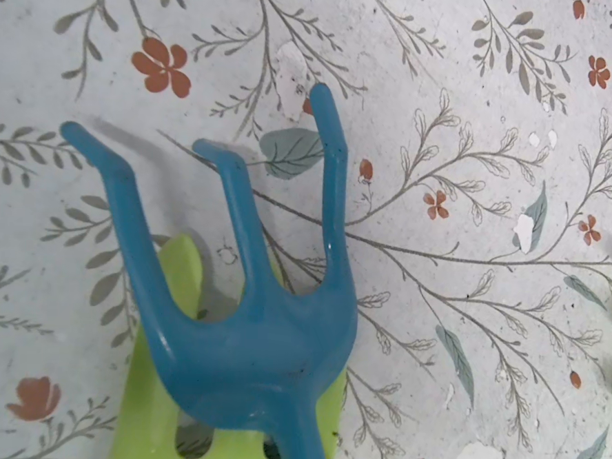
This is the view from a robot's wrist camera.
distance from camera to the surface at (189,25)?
175 millimetres
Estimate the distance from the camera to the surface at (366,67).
189 millimetres
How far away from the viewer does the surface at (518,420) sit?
173 millimetres
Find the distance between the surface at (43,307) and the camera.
147 millimetres
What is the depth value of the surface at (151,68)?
169 millimetres
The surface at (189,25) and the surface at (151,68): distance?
20 millimetres
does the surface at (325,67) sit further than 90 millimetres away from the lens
yes
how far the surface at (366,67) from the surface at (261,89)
43 millimetres
